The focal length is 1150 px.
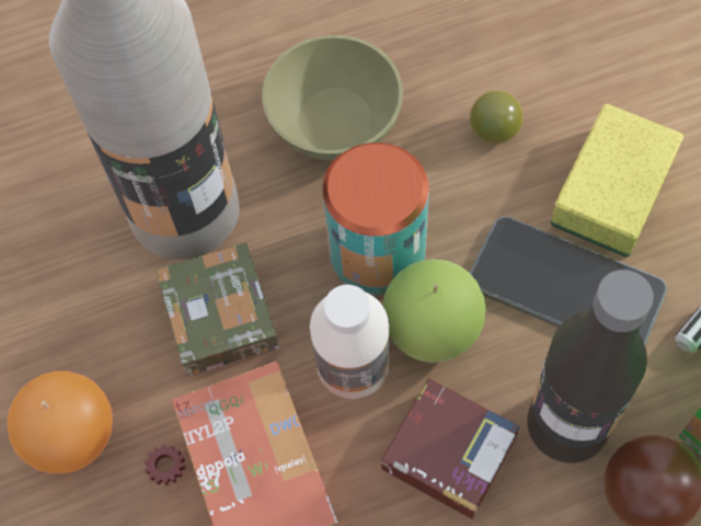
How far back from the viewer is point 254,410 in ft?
2.552

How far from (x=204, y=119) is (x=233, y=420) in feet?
0.662

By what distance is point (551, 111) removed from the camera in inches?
37.27

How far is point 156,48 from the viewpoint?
684mm

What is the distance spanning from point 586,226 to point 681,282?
85 millimetres

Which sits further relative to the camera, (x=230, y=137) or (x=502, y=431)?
(x=230, y=137)

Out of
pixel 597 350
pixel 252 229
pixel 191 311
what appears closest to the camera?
pixel 597 350

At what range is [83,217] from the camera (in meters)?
0.920

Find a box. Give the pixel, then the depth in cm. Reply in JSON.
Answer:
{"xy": [449, 448], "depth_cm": 80.1}

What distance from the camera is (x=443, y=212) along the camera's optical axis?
2.987 feet

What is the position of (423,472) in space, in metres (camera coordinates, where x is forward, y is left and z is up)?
(0.794, -0.050, -0.145)

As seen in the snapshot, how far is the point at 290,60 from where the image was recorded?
0.937m

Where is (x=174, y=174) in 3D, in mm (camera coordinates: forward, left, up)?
(788, 120, 60)

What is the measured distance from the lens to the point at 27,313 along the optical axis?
0.886 meters

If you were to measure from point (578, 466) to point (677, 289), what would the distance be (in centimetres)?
16.1

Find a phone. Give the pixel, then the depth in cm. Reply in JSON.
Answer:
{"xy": [549, 274], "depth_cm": 87.5}

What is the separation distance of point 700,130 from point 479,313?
0.268 meters

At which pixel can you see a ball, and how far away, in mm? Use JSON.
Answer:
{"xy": [654, 482], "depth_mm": 746}

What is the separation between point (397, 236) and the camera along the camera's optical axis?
2.599 feet

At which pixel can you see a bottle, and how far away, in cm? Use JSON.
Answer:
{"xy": [351, 342], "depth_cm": 76.9}

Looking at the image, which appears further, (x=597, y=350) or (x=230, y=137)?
(x=230, y=137)
